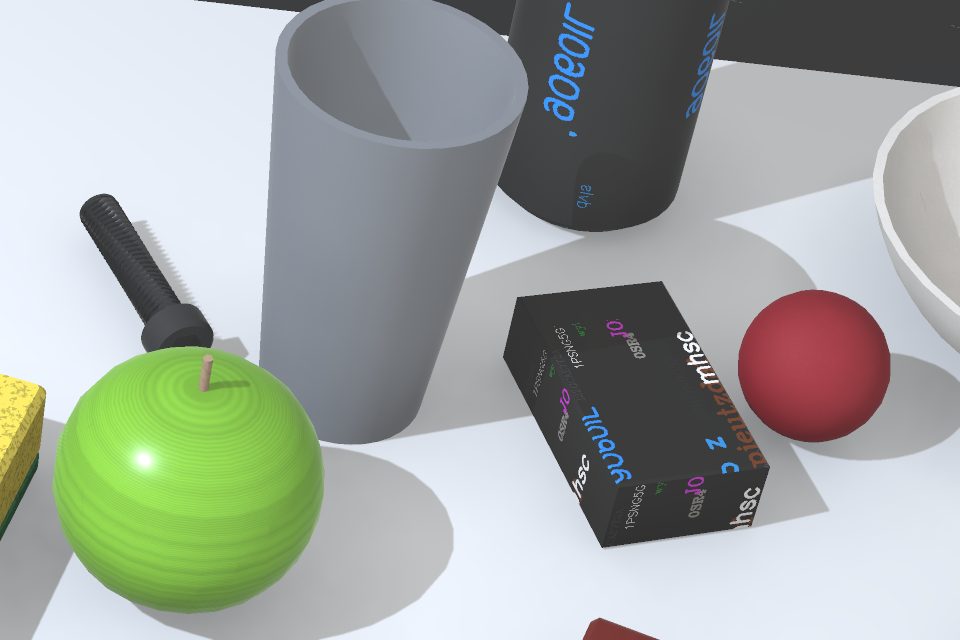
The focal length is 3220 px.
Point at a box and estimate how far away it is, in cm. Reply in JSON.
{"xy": [634, 413], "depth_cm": 87.2}
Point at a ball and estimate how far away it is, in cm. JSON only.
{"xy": [814, 366], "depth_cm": 88.4}
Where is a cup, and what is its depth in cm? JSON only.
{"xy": [377, 200], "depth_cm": 81.3}
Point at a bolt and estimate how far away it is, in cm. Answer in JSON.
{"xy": [143, 279], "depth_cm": 89.4}
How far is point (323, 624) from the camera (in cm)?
82.7
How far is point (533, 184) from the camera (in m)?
0.954
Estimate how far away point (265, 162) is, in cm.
96.6
